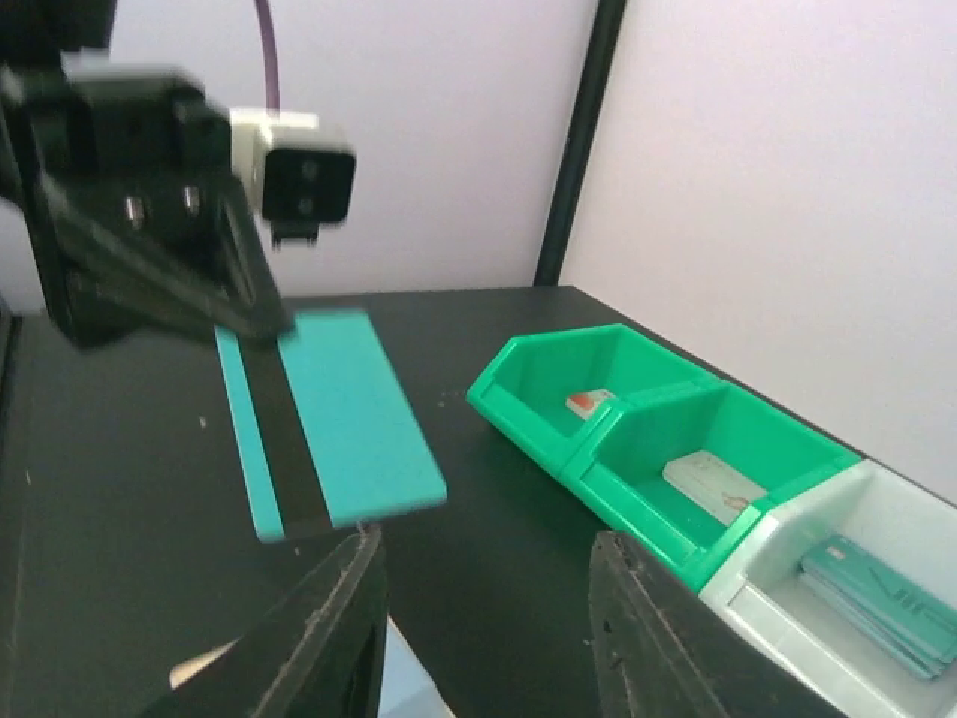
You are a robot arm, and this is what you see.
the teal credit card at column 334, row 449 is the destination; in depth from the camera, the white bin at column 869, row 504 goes closer
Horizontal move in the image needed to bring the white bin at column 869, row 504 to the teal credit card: left.
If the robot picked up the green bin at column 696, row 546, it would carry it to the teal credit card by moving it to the left in the frame.
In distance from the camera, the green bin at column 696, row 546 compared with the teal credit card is farther.
